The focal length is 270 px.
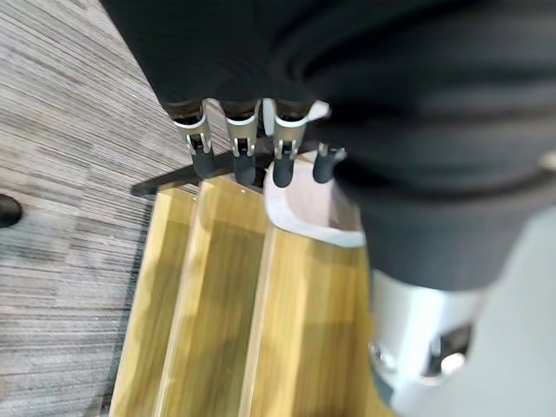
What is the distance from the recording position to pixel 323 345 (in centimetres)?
37.1

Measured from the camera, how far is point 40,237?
50.3 cm

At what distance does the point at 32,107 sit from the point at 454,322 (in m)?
0.707

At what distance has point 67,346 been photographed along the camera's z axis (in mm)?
531

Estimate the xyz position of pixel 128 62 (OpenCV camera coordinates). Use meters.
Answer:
(-0.353, -0.363, 0.605)

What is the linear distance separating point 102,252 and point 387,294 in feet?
2.106

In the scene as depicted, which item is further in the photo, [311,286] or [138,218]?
[138,218]

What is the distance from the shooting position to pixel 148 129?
2.087ft

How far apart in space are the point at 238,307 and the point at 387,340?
15.32 inches

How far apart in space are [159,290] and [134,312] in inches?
2.38

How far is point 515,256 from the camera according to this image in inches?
11.78

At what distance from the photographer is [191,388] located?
0.417 meters

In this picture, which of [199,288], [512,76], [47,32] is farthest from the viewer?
[47,32]

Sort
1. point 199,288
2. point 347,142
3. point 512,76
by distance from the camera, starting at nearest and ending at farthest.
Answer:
point 512,76
point 347,142
point 199,288

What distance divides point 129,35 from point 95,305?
25.85 inches

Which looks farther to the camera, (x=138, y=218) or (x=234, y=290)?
(x=138, y=218)

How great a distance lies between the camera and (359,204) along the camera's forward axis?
0.066m

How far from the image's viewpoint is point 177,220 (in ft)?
1.915

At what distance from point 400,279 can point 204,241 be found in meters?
0.400

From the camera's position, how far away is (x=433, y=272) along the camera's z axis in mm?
60

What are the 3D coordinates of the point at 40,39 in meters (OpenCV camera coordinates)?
(-0.463, -0.350, 0.497)

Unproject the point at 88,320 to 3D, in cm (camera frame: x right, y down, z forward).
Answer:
(-40.7, 19.7, 55.6)

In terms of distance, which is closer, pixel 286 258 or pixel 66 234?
pixel 286 258
